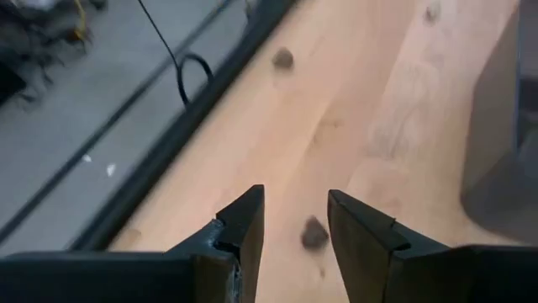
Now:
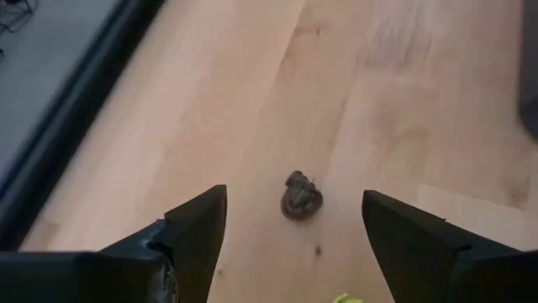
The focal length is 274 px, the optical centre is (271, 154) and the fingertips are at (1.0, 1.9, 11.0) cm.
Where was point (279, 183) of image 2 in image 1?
[300, 224]
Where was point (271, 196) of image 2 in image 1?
[295, 232]
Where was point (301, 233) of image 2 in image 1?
[313, 261]
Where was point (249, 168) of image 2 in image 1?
[281, 211]
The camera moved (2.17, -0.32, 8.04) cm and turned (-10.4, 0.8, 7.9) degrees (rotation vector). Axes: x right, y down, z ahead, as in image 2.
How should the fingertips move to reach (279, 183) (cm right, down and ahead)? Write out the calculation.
Same point in image 1: (300, 224)
Lens distortion: small
With the camera's turn undone = (300, 224) rotated by (10.4, -0.8, -7.9) degrees = (301, 169)
Parallax in x = 301 − 279 = 22 px
Pixels from centre = 301 − 271 = 30 px
Depth = (focal length × move right − pixels from centre × move ahead) ÷ parallax = (274 × 2.17 − 30 × 8.04) ÷ 22 = (594.58 − 241.2) ÷ 22 = 353.38 ÷ 22 = 16.1 cm
Right of the camera = (x − centre x) × depth ÷ focal length = (279 − 271) × 16.1 ÷ 274 = 0.5 cm
Down from the camera = (y − centre y) × depth ÷ focal length = (183 − 154) × 16.1 ÷ 274 = 1.7 cm
Offset = (right, down, depth) − fingertips = (0.5, 1.7, 16.1) − (1.0, 1.9, 11.0) = (-0.5, -0.2, 5.1) cm
Would closing now pinch that exact spot? no
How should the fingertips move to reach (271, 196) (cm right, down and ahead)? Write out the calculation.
Same point in image 1: (295, 232)
Lens distortion: small
With the camera's turn undone = (295, 232) rotated by (10.4, -0.8, -7.9) degrees = (297, 177)
Parallax in x = 297 − 271 = 26 px
Pixels from centre = 297 − 271 = 26 px
Depth = (focal length × move right − pixels from centre × move ahead) ÷ parallax = (274 × 2.17 − 26 × 8.04) ÷ 26 = (594.58 − 209.04) ÷ 26 = 385.54 ÷ 26 = 14.8 cm
Right of the camera = (x − centre x) × depth ÷ focal length = (271 − 271) × 14.8 ÷ 274 = 0.0 cm
Down from the camera = (y − centre y) × depth ÷ focal length = (196 − 154) × 14.8 ÷ 274 = 2.3 cm
Offset = (right, down, depth) − fingertips = (0.0, 2.3, 14.8) − (1.0, 1.9, 11.0) = (-1.0, 0.4, 3.8) cm
Would closing now pinch that exact spot? no
